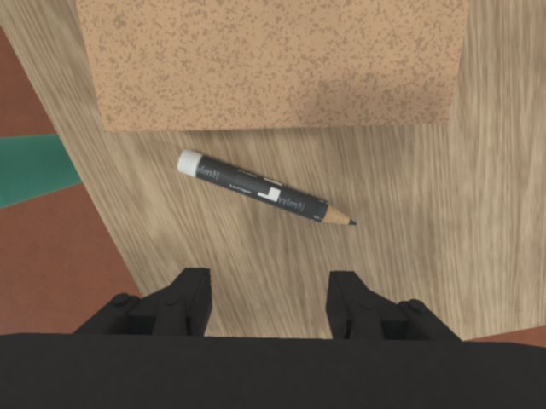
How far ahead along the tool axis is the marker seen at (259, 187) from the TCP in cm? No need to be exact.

9

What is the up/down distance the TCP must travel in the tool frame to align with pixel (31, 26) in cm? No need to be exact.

up by 12

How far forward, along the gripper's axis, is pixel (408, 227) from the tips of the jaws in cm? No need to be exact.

10

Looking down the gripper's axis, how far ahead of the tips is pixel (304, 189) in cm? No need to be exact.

11

